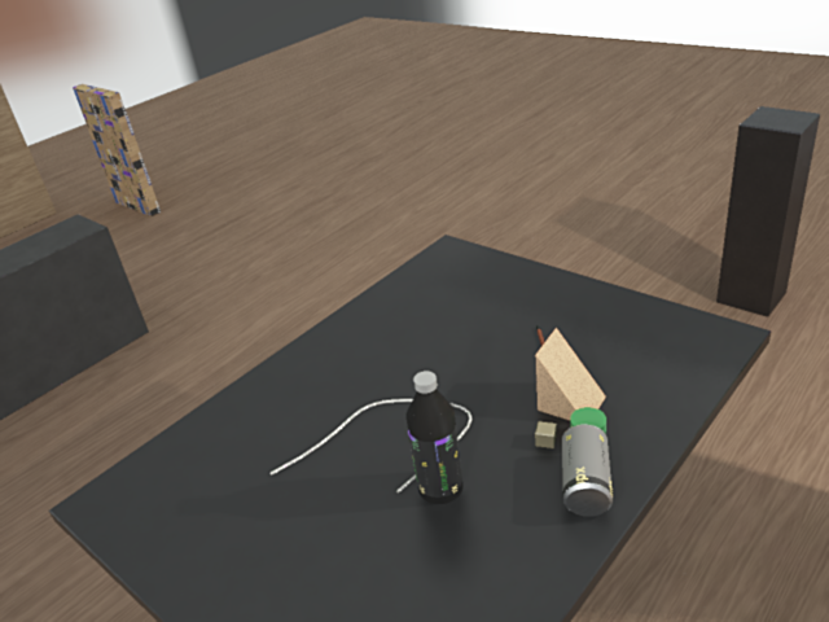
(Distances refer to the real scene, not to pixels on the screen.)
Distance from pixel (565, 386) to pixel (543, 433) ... 3in
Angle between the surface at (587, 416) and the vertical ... 90°
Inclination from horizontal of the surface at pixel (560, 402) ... 89°
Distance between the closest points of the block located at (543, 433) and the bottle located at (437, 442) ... 5in
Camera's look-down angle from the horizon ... 34°
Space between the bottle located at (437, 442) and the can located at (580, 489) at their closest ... 6in
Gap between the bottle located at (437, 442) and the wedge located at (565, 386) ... 7in
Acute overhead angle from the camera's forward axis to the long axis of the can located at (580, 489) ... 13°
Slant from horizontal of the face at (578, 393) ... 53°
